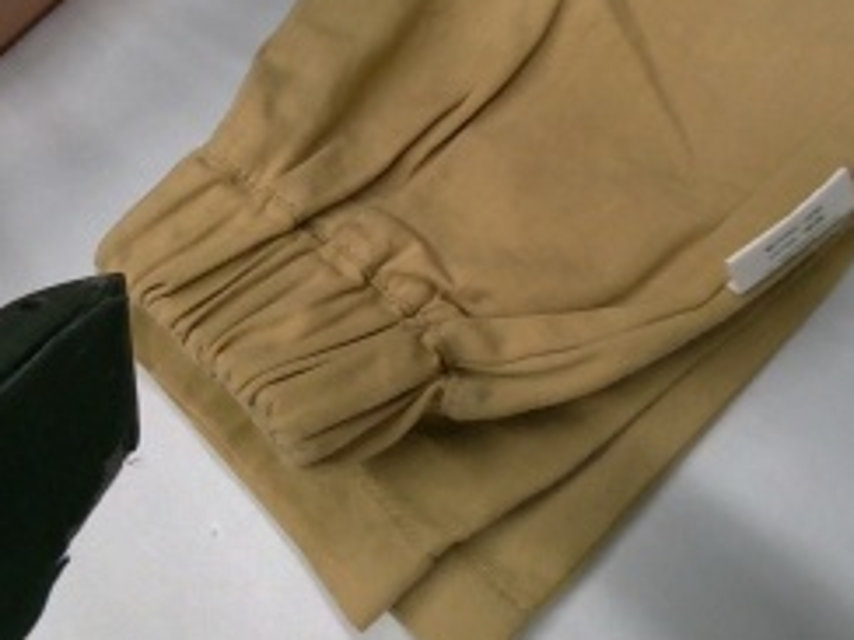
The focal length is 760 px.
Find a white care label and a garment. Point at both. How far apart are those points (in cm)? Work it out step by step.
White care label: at (813, 218), depth ≈ 12.8 cm
Garment: at (656, 26), depth ≈ 18.6 cm
Difference across the image ≈ 5.0 cm
Depth difference = 18.6 - 12.8 = 5.8 cm
Straight-line distance = √(difference across the image² + depth difference²) = √(5.0² + 5.8²) = 7.7 cm
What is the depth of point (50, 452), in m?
0.06
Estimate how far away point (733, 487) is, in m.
0.14
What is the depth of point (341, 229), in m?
0.17
